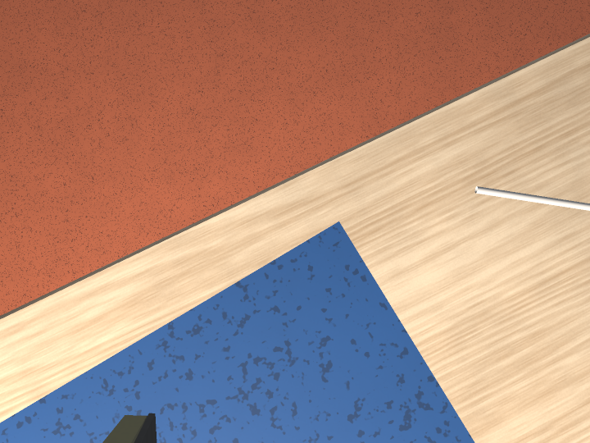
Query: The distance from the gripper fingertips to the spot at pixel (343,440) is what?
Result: approximately 4.9 inches
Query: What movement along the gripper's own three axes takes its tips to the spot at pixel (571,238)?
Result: right: 4.4 inches; up: 0.3 inches; forward: 5.2 inches
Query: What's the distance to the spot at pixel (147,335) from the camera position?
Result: approximately 8.5 inches
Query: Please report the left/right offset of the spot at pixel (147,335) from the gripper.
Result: left: 3.6 inches
